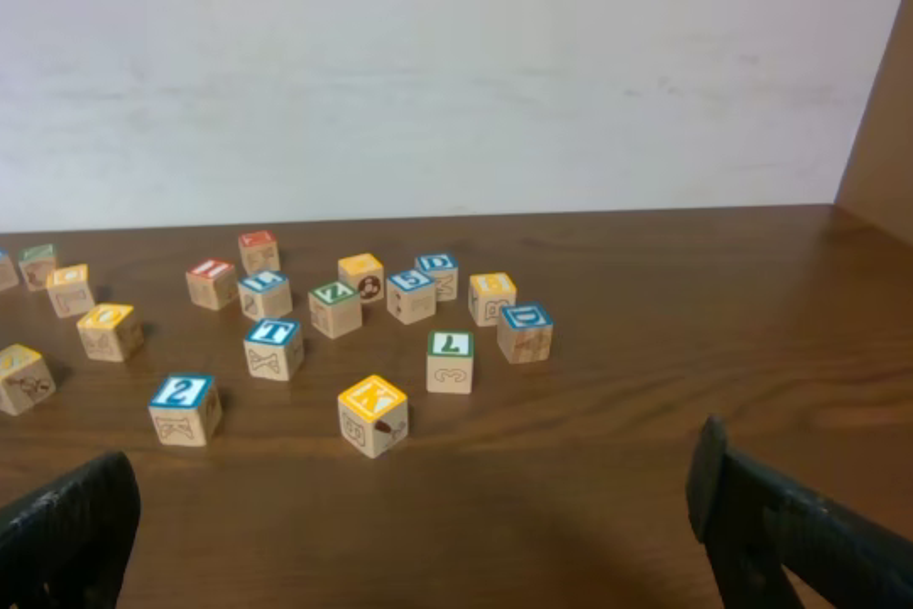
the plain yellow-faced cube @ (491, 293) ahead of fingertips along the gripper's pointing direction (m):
0.313
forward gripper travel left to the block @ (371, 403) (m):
0.189
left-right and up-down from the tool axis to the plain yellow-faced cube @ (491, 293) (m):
right 0.060, down 0.097
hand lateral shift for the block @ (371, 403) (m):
left 0.023
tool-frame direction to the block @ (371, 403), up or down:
down
